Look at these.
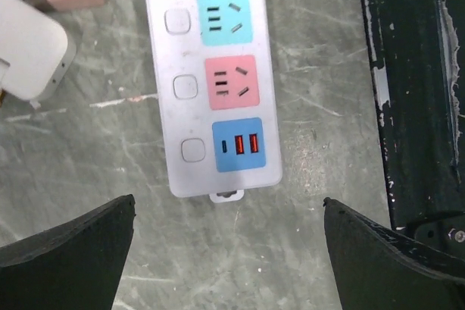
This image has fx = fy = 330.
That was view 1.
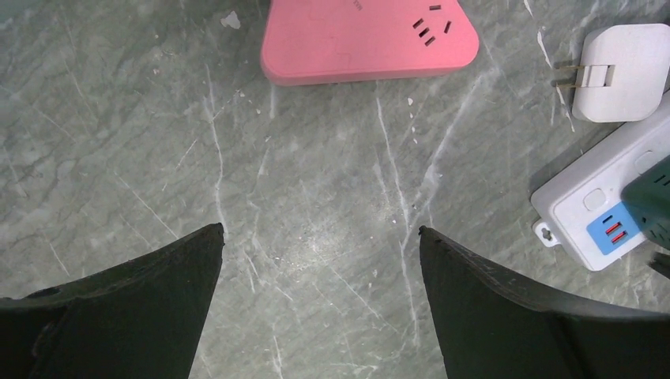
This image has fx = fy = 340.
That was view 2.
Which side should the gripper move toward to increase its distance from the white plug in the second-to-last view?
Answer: Right
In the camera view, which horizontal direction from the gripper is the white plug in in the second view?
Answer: Right
